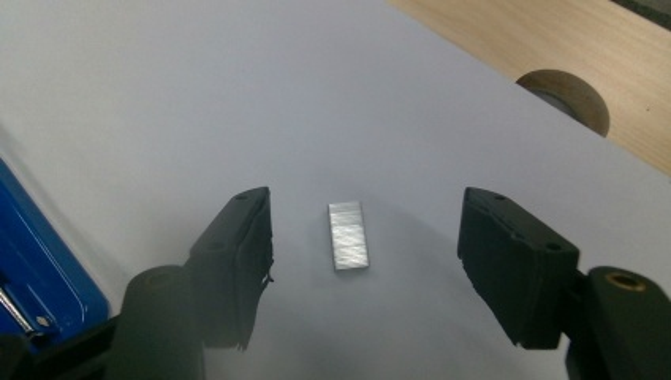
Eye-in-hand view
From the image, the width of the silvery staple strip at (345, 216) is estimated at 11 mm.
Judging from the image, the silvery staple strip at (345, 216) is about 24 mm long.
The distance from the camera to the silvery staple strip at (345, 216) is 126 mm.
